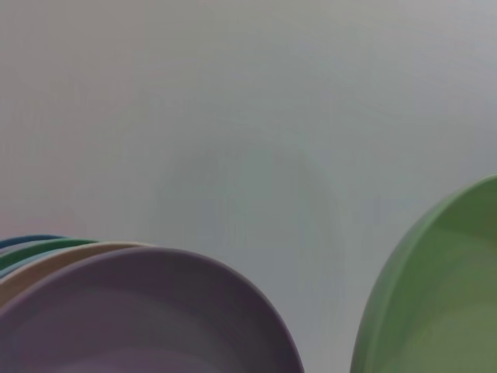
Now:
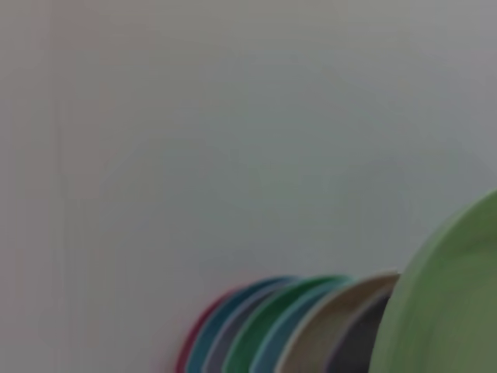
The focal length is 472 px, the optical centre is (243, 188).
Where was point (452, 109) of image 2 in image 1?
[301, 122]
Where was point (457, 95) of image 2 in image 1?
[311, 110]
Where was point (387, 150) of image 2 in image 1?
[227, 141]
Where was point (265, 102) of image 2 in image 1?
[113, 48]
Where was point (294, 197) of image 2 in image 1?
[113, 159]
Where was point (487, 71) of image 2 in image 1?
[344, 97]
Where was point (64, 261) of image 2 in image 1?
out of view
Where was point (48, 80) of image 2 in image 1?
out of view
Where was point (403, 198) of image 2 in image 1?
[228, 193]
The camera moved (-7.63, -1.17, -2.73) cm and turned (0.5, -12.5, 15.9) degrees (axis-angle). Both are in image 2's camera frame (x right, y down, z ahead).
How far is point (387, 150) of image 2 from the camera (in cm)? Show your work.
Match in image 1: (227, 141)
Lens distortion: small
With the camera's turn undone = (227, 141) rotated by (-0.5, 12.5, -15.9) degrees = (318, 136)
Parallax in x = 318 - 387 = -69 px
Pixels from centre = 318 - 243 = 75 px
Depth = (focal length · move right - pixels from centre · move ahead) / parallax = (472 · (-7.63) - 75 · (-2.73)) / (-69) = (-3601.36 - (-204.75)) / (-69) = -3396.61 / (-69) = 49.2 cm
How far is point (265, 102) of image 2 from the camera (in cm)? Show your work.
Match in image 1: (113, 48)
Lens distortion: small
With the camera's turn undone = (113, 48) rotated by (-0.5, 12.5, -15.9) degrees = (187, 84)
Parallax in x = 187 - 265 = -78 px
Pixels from centre = 187 - 243 = -56 px
Depth = (focal length · move right - pixels from centre · move ahead) / parallax = (472 · (-7.63) - (-56) · (-2.73)) / (-78) = (-3601.36 - 152.88) / (-78) = -3754.24 / (-78) = 48.1 cm
